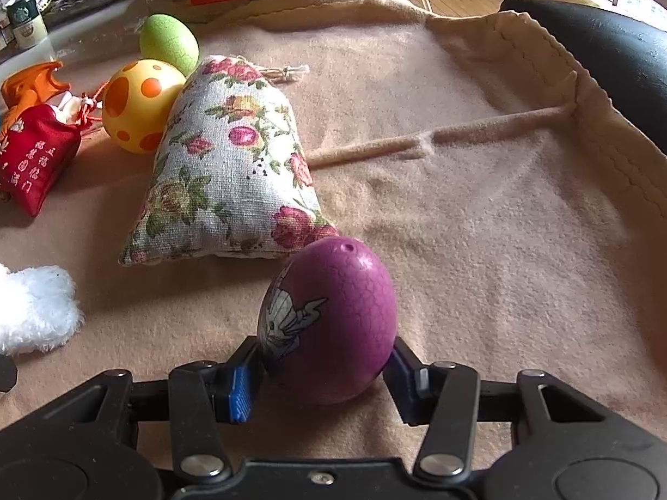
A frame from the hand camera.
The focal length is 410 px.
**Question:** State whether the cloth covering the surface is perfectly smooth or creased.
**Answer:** The cloth is creased, with a raised fold running across it.

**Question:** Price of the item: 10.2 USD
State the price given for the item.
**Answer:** 10.2 USD

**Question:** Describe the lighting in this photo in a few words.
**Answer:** Soft, uneven light, brighter towards the top

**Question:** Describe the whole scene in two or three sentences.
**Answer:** A black gripper holds a purple egg with a pale printed design, above a tan cloth spread over a surface. Behind it lie a floral drawstring pouch, a yellow egg-shaped object with orange spots, a speckled green one and a small red pouch with pale writing. A fluffy white object is at the left edge, and something smooth and black is at the upper right.

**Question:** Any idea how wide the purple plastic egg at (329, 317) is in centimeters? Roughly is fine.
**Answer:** approx. 4 cm

